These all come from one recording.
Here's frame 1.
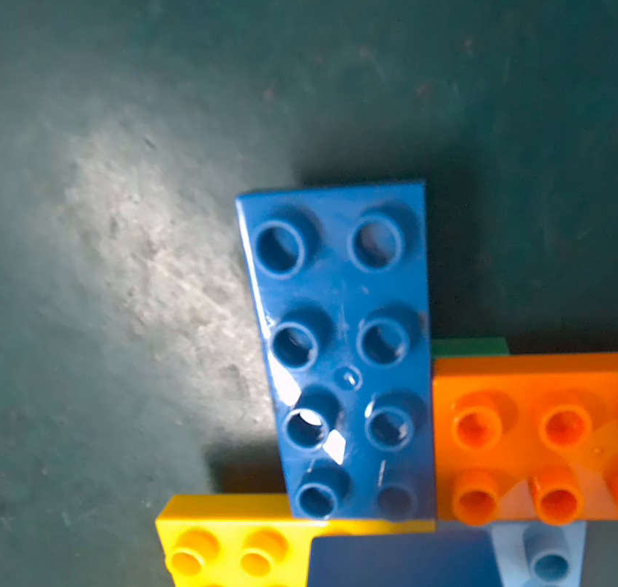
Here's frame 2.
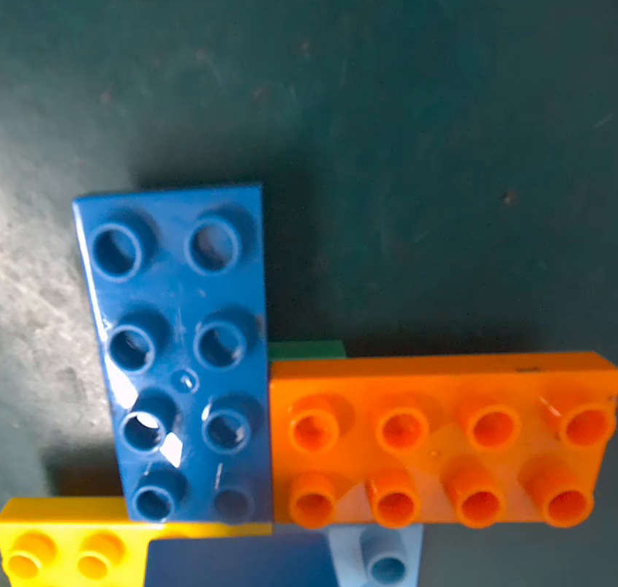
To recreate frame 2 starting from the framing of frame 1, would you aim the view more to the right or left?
Right.
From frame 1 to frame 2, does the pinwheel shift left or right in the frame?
Left.
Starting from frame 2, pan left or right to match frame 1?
Left.
